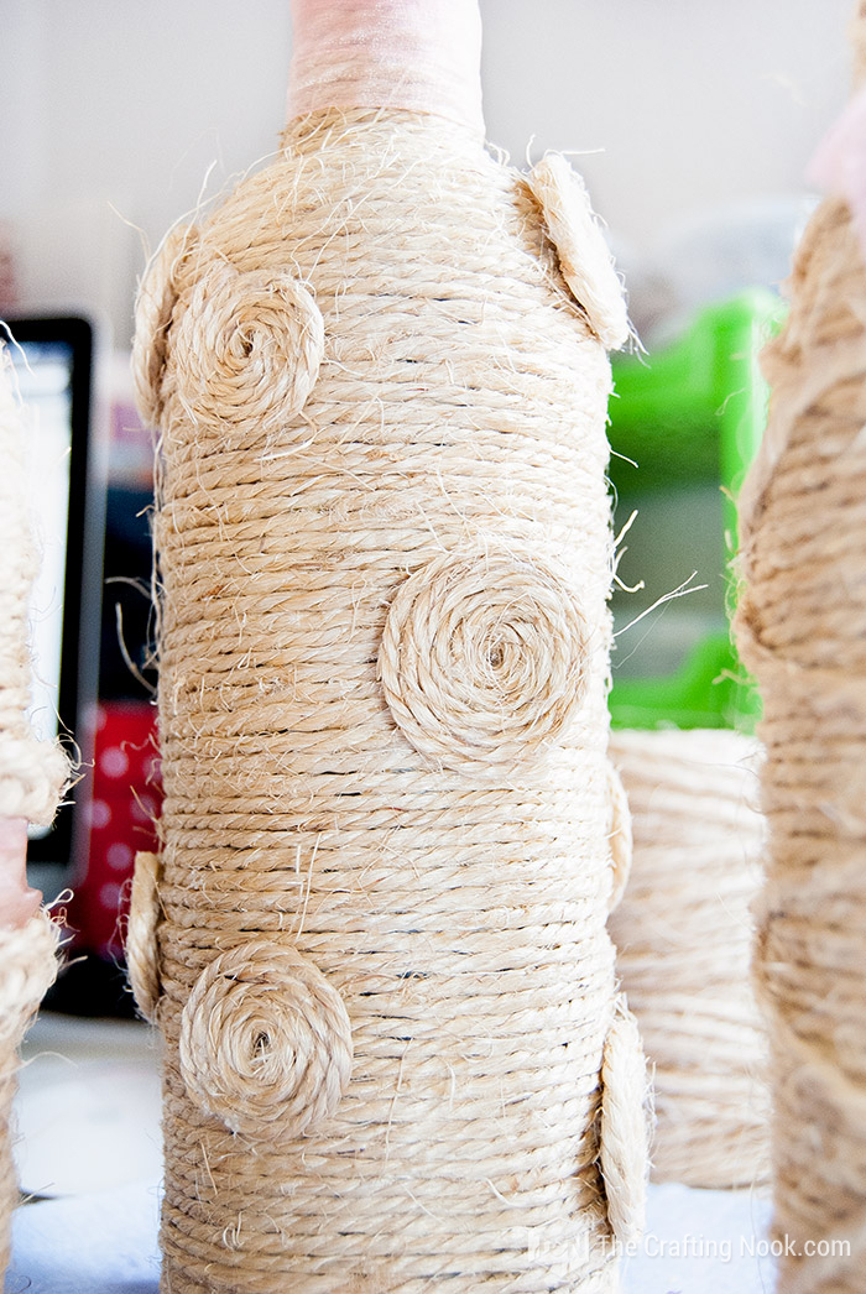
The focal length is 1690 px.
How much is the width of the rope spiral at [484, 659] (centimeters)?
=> Approx. 3.6 cm
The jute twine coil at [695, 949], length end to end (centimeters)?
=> Approx. 10.1 cm
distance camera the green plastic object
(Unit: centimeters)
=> Approx. 42.9 cm
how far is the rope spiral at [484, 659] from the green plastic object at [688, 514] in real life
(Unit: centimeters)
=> Approx. 14.9 cm
